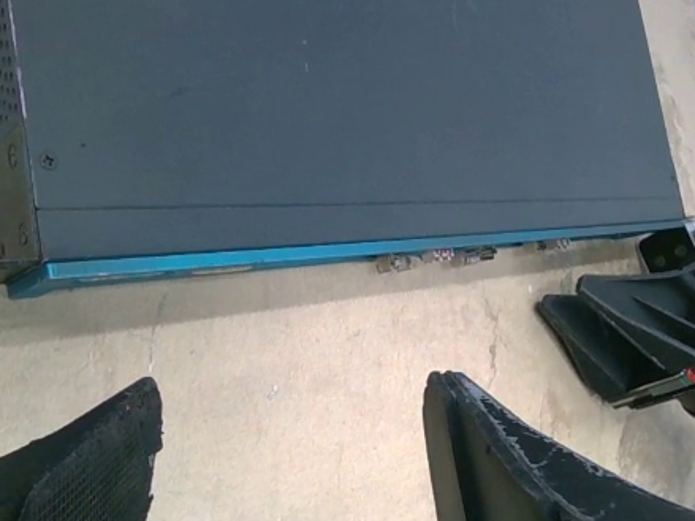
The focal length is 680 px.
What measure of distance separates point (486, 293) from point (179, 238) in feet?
0.711

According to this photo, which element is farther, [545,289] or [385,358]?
[545,289]

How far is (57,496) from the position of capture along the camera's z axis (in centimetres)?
8.9

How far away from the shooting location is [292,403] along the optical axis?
0.289 meters

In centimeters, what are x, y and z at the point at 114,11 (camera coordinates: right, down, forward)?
(-7.6, -8.1, 22.0)

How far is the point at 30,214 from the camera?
0.192 m

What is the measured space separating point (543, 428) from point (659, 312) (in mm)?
95

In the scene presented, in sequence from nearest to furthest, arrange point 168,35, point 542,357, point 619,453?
1. point 168,35
2. point 542,357
3. point 619,453

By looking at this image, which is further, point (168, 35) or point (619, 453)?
point (619, 453)

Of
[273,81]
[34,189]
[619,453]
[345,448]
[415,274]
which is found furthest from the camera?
[619,453]

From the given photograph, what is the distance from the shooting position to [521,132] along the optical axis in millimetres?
367

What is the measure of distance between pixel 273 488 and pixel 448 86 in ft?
0.667

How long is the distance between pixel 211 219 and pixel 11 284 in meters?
0.067

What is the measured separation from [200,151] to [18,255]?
0.222ft

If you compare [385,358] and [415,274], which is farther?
[415,274]

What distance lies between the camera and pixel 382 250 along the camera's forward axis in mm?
285

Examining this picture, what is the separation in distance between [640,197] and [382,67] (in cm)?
23.0

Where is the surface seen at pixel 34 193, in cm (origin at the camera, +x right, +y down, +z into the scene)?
(-9.0, -1.9, 19.3)

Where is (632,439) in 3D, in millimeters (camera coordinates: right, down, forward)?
(198, 124, 470)

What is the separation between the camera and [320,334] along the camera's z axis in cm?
30.6

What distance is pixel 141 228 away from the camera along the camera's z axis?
21.3 cm

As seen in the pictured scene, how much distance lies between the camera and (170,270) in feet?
0.714

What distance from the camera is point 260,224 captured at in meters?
0.243
